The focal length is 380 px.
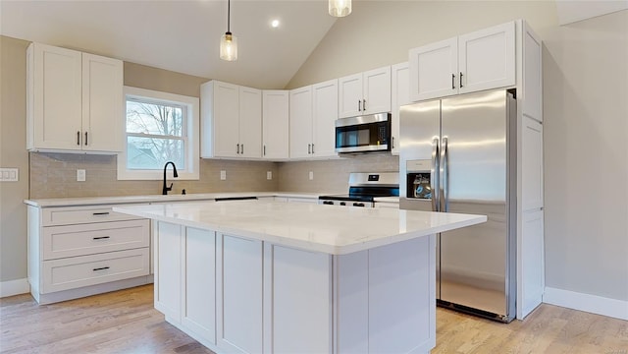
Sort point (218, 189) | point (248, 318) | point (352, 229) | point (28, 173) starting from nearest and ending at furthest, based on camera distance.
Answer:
point (352, 229) < point (248, 318) < point (28, 173) < point (218, 189)

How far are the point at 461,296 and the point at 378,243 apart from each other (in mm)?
2080

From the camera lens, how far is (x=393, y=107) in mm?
3906

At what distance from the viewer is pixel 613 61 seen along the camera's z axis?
2900 millimetres

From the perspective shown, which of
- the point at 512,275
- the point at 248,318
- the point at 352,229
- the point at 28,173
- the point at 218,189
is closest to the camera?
the point at 352,229

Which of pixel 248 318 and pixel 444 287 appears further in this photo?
pixel 444 287

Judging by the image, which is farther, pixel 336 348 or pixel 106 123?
pixel 106 123

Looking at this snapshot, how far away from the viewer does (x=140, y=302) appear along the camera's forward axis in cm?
321

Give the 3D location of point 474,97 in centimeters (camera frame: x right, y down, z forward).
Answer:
(124, -61, 291)

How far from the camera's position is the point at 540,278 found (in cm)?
315

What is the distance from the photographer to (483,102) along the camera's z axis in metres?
2.85

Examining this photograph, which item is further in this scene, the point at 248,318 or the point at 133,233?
the point at 133,233

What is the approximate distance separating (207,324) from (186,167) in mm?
2843

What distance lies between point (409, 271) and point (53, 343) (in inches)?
90.1

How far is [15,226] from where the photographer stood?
3457 millimetres

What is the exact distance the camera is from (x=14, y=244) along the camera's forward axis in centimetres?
345

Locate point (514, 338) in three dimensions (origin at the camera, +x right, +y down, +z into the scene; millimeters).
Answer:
(1326, 1067, 2490)

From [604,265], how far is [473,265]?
103 centimetres

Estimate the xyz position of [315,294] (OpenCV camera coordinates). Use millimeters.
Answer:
(6, 490, 1576)

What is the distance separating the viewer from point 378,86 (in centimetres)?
404

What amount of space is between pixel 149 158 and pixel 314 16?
2644mm

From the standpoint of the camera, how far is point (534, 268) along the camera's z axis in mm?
3025

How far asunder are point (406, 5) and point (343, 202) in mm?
2296
